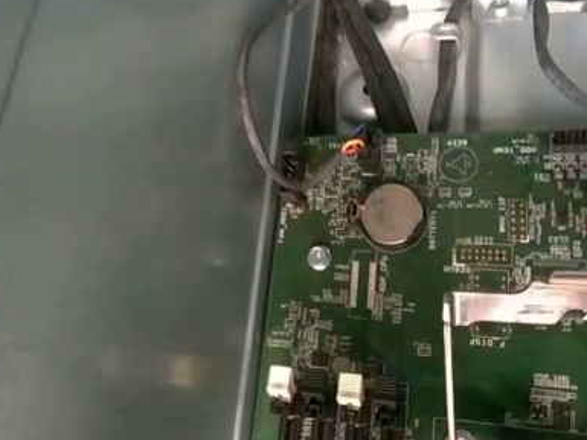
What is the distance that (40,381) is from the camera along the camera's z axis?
0.303 feet

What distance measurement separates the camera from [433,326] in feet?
0.44

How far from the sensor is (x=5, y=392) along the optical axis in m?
0.09

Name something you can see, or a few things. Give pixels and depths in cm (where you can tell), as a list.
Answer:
- coin battery (389, 213)
- grey case wall (38, 177): 9.0 cm

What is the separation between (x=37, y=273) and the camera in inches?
3.57

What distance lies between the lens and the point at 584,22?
0.522 ft
